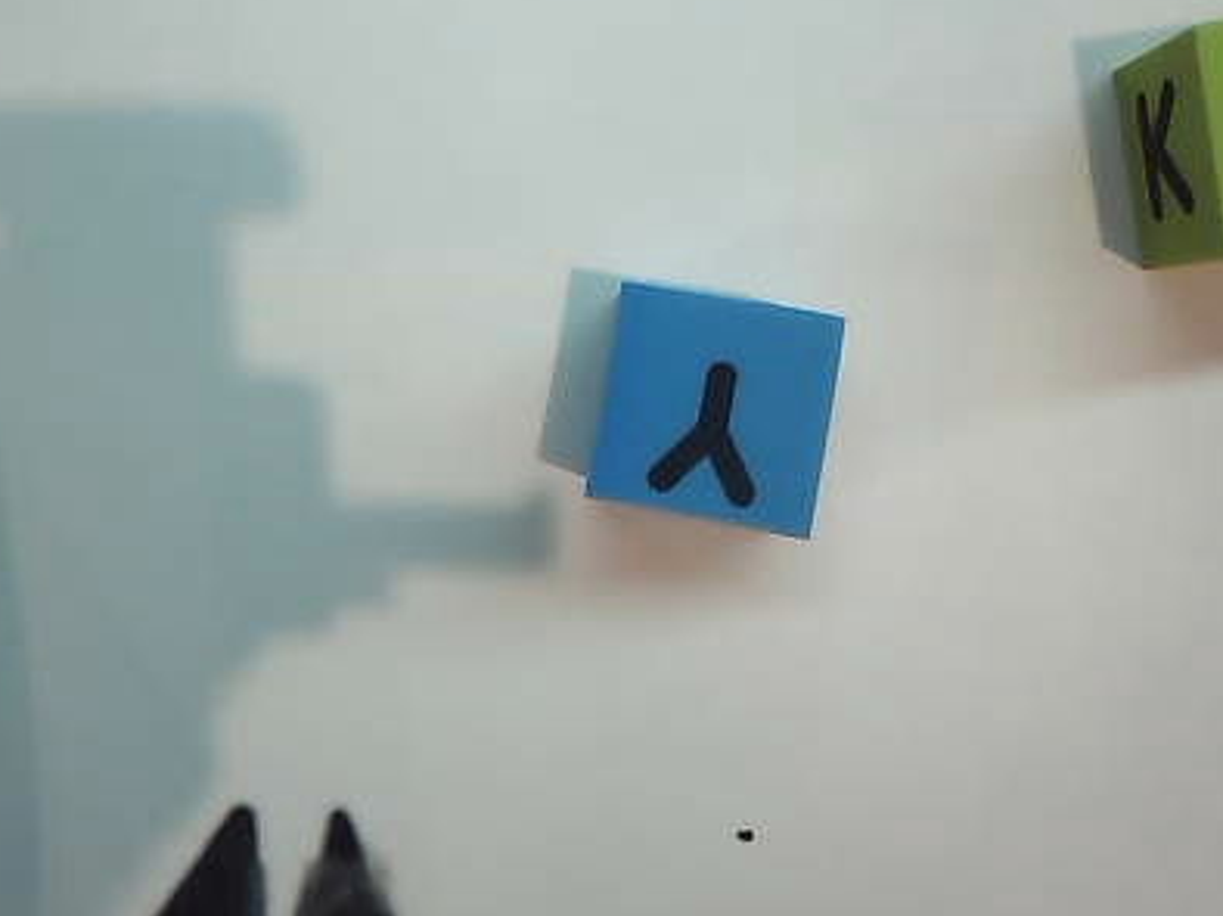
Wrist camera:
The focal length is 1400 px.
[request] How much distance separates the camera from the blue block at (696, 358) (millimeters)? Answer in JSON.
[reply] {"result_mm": 314}
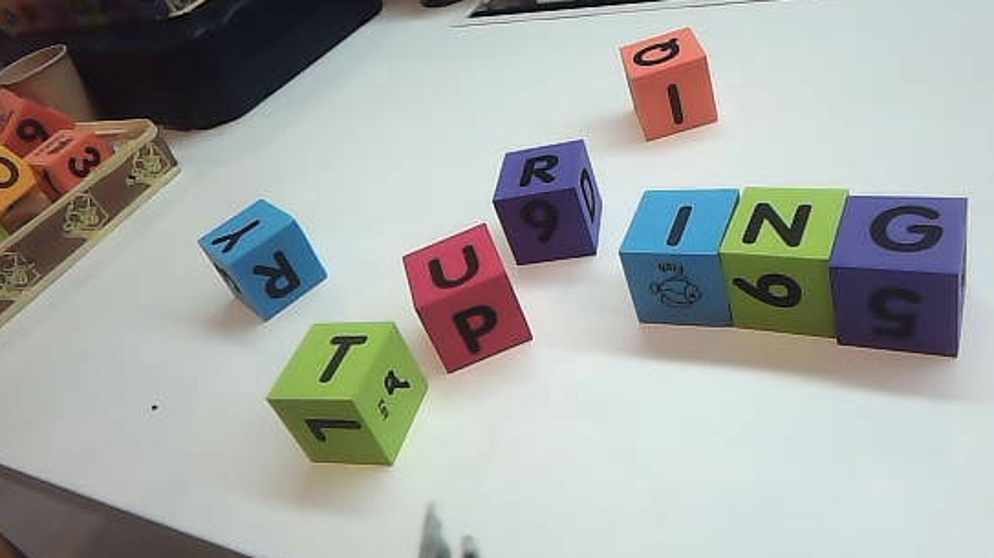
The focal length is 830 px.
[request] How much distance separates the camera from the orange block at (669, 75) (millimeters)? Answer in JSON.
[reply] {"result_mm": 550}
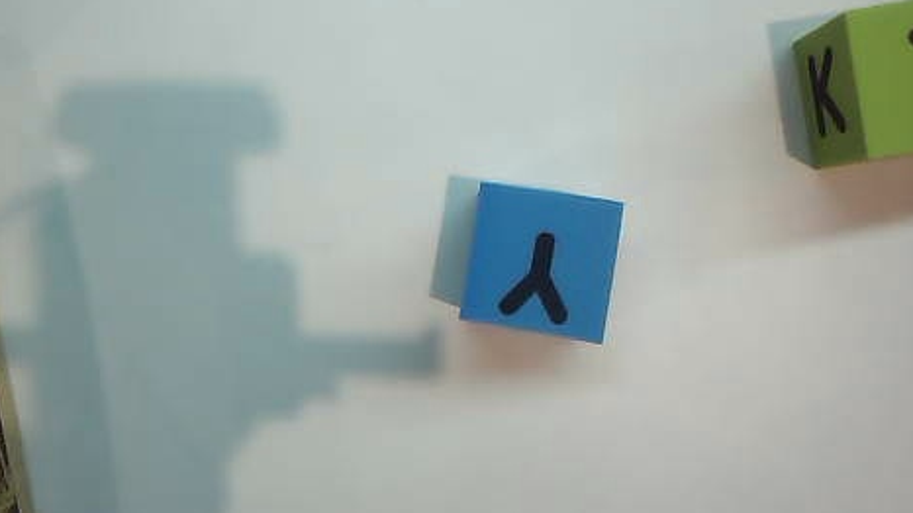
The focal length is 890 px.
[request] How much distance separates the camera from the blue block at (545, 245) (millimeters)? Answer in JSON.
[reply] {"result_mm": 311}
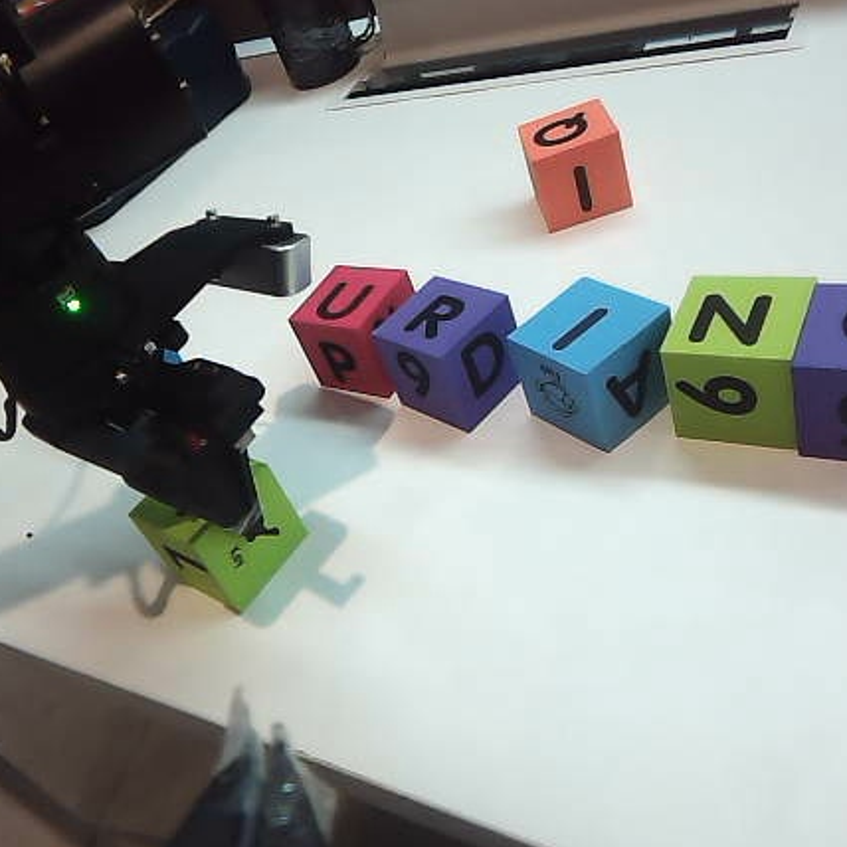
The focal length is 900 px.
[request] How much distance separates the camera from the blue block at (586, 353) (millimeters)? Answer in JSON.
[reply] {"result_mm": 384}
